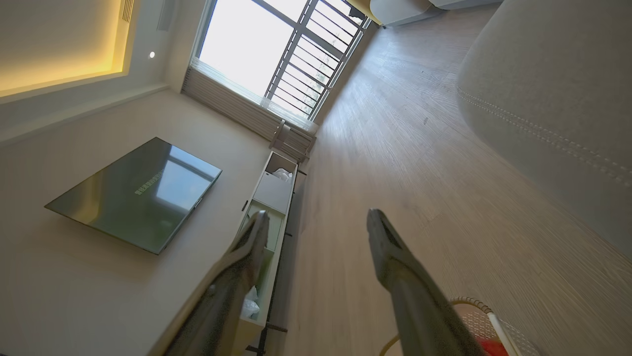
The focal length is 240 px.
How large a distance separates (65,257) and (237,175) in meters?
1.54

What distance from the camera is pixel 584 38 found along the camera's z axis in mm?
188

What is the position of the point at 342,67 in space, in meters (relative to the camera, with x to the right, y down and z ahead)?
(0.370, -1.468, 3.298)

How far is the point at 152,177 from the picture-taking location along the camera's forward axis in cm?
204.3

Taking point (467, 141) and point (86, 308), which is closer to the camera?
point (467, 141)

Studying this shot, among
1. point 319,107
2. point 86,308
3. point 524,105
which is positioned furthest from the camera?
point 319,107

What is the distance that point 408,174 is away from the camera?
100.5 cm

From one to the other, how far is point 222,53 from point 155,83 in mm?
998

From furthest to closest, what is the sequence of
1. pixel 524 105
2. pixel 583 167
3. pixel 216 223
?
pixel 216 223 > pixel 524 105 > pixel 583 167

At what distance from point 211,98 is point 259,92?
0.68m

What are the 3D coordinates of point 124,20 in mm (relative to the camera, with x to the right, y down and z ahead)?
(-1959, -1613, 2429)

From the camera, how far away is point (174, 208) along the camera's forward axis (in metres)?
1.91

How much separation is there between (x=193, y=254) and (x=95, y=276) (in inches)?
22.18

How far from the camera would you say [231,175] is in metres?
2.67

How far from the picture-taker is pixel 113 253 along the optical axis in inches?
60.63

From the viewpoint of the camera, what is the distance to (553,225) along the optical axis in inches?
18.50

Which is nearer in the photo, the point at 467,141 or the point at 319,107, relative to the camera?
the point at 467,141

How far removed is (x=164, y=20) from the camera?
2863mm

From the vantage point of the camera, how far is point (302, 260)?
1.68 meters

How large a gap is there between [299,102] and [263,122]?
615 millimetres

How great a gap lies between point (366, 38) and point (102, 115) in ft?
10.21

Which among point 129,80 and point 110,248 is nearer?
point 110,248

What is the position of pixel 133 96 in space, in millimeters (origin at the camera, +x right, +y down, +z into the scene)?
(-2169, -960, 2875)
